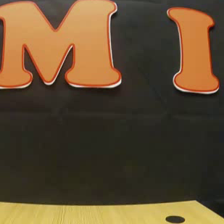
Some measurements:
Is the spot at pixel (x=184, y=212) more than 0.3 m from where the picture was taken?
yes
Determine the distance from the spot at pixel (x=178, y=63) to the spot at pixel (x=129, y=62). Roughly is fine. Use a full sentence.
The Euclidean distance from the spot at pixel (x=178, y=63) to the spot at pixel (x=129, y=62) measures 0.16 m.
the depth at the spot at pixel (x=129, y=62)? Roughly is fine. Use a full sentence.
As far as I can tell, the spot at pixel (x=129, y=62) is 0.68 m from the camera.
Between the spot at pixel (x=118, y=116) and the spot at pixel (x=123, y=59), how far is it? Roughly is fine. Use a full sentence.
The distance separating the spot at pixel (x=123, y=59) and the spot at pixel (x=118, y=116) is roughly 0.19 m.
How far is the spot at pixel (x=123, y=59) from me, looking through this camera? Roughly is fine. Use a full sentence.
The camera depth at the spot at pixel (x=123, y=59) is 0.67 m.
